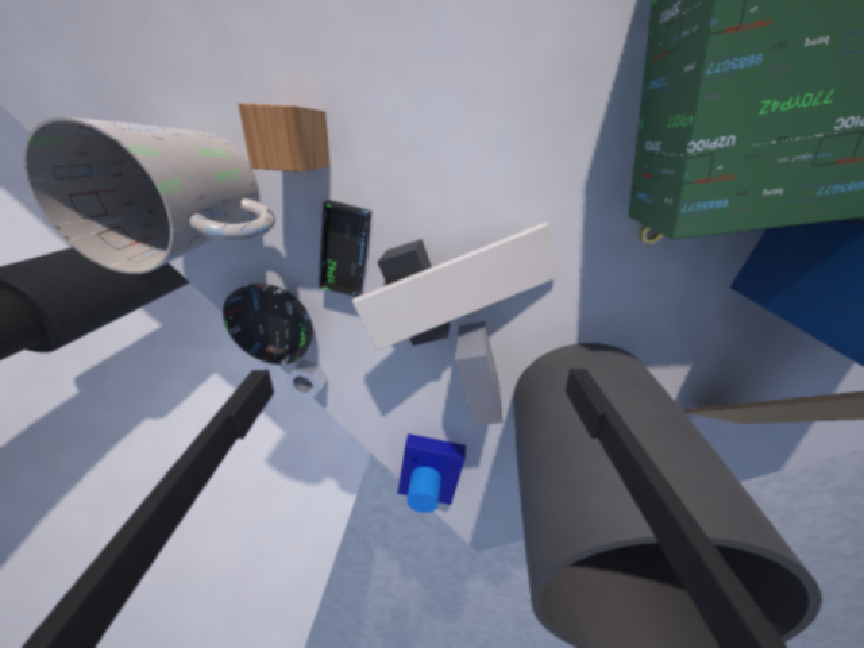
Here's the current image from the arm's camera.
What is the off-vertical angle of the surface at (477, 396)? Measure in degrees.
90 deg
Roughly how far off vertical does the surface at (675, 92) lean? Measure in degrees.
0 deg
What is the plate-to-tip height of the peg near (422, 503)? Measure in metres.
0.03 m
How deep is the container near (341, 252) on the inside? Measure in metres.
0.01 m
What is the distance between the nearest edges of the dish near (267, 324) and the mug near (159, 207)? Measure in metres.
0.04 m
